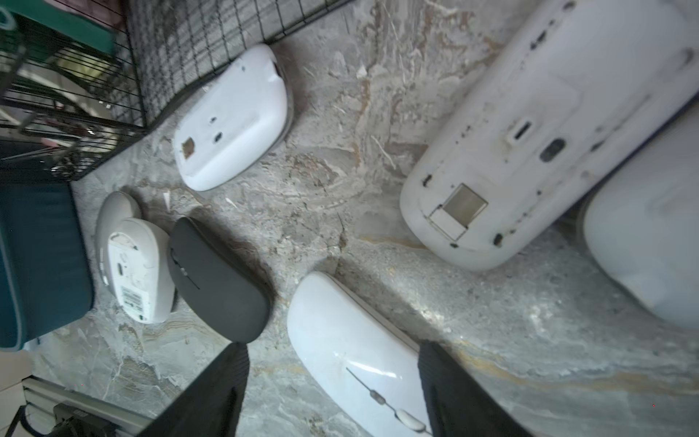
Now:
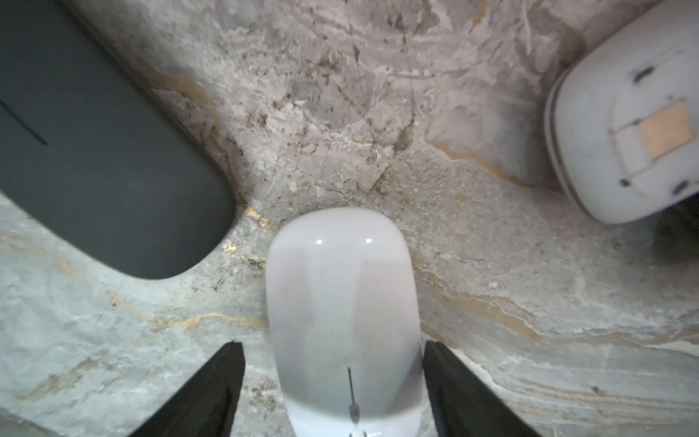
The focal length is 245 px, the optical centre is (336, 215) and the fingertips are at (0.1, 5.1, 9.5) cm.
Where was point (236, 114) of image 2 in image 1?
[264, 250]
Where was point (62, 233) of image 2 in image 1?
[210, 324]
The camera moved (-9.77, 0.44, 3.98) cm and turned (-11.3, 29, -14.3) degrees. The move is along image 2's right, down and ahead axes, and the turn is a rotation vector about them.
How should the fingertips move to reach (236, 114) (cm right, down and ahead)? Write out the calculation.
Match in image 1: (264, 250)
Lens distortion: small
Without the rotation = (264, 250) rotated by (11.3, -29, 14.3) degrees = (86, 159)
Shift in x = 86 - 236 = -150 px
Pixels from centre = 86 - 336 = -250 px
Depth = (focal length · move right - pixels from centre · move ahead) / shift = (245 · (-9.77) - (-250) · 3.98) / (-150) = (-2393.65 - (-995)) / (-150) = -1398.65 / (-150) = 9.3 cm
Right of the camera ≈ -3.8 cm
Down from the camera ≈ -3.6 cm
Offset = (right, down, depth) - fingertips = (-3.8, -3.6, 9.3) - (0.1, 5.1, 9.5) = (-3.9, -8.7, -0.2) cm
Between the fingers? no
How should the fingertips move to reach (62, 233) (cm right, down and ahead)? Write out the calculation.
Match in image 1: (210, 324)
Lens distortion: small
Without the rotation = (210, 324) rotated by (11.3, -29, 14.3) degrees = (-43, 245)
Shift in x = -43 - 62 = -105 px
Pixels from centre = -43 - 336 = -379 px
Depth = (focal length · move right - pixels from centre · move ahead) / shift = (245 · (-9.77) - (-379) · 3.98) / (-105) = (-2393.65 - (-1508.42)) / (-105) = -885.23 / (-105) = 8.4 cm
Right of the camera = (x - centre x) · depth / focal length = (62 - 336) · 8.4 / 245 = -9.4 cm
Down from the camera = (y - centre y) · depth / focal length = (233 - 215) · 8.4 / 245 = 0.6 cm
Offset = (right, down, depth) - fingertips = (-9.4, 0.6, 8.4) - (0.1, 5.1, 9.5) = (-9.5, -4.5, -1.1) cm
Between the fingers? no
